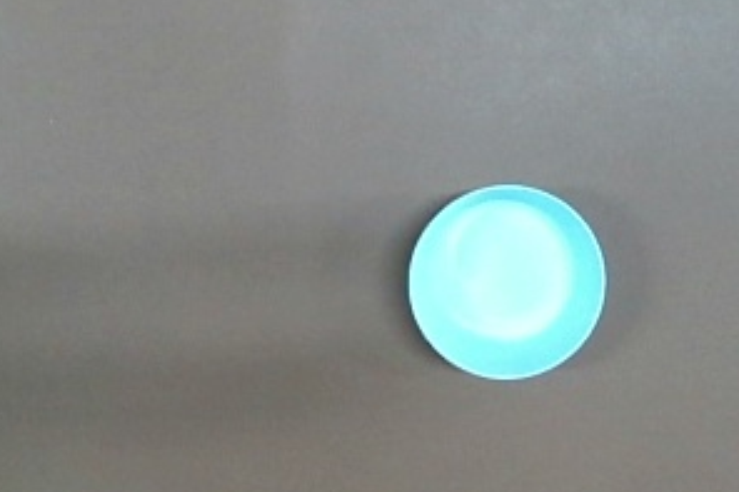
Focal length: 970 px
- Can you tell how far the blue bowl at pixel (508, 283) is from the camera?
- 24.0 inches.
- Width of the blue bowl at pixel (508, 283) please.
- 4.8 inches.
